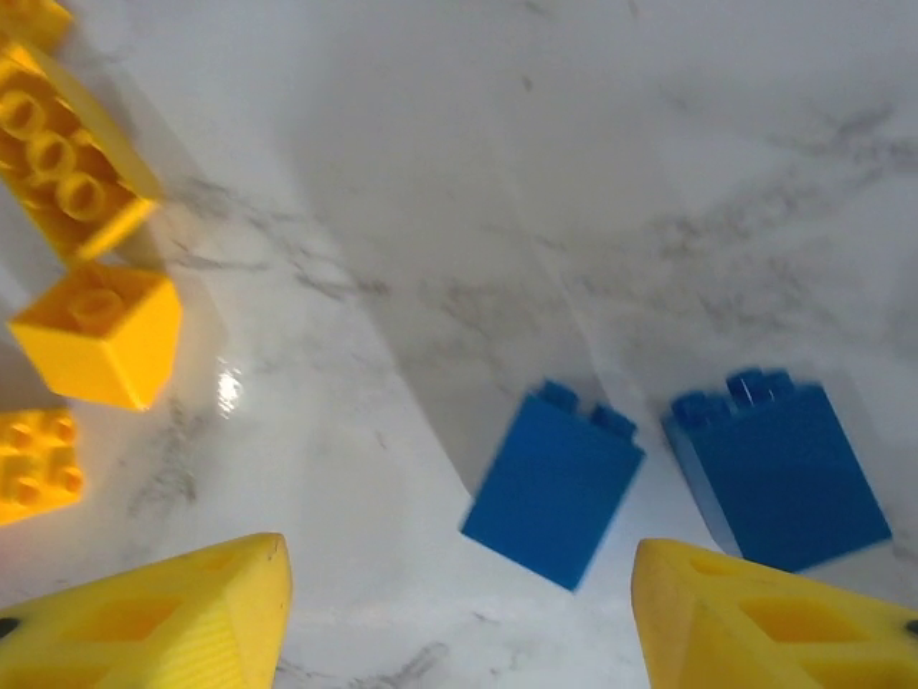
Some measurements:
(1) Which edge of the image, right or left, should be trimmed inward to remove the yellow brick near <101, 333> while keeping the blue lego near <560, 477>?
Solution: left
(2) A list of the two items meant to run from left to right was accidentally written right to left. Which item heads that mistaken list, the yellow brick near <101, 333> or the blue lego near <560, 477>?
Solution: the blue lego
